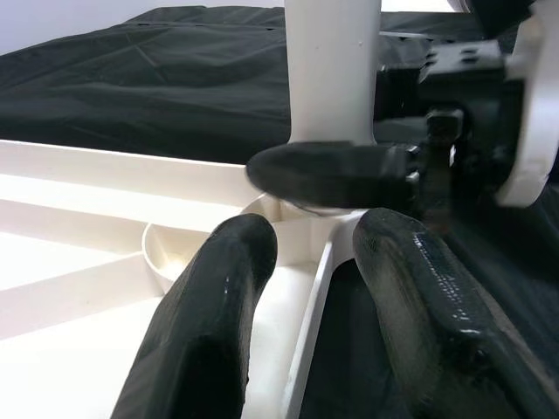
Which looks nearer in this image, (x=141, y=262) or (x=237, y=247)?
(x=237, y=247)

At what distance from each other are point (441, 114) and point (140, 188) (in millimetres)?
158

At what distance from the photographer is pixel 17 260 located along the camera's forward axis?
0.713 feet

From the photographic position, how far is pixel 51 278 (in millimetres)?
173

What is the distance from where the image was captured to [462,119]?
0.114 meters

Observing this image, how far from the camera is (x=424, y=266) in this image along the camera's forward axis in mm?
65

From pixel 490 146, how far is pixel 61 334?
204 mm

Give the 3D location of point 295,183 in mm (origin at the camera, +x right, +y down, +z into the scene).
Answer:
(4, -9, 125)

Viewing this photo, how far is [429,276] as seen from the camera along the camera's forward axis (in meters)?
0.063

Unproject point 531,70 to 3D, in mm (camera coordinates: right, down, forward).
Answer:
(76, -42, 107)

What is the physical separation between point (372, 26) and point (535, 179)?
7.3 centimetres

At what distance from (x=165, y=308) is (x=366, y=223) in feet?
0.167

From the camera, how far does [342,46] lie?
0.116 metres

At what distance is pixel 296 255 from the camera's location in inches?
7.15

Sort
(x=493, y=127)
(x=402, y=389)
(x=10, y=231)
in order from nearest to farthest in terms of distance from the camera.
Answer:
(x=402, y=389), (x=493, y=127), (x=10, y=231)

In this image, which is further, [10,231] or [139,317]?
[10,231]

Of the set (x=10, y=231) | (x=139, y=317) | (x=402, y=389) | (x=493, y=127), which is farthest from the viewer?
(x=10, y=231)

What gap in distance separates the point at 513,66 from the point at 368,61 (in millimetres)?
45

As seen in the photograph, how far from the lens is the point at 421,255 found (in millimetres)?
67

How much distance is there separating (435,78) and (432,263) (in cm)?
8.1

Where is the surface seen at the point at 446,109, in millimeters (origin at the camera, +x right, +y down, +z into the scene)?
(55, -34, 118)

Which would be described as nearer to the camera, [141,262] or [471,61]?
[471,61]

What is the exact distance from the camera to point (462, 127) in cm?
11.6
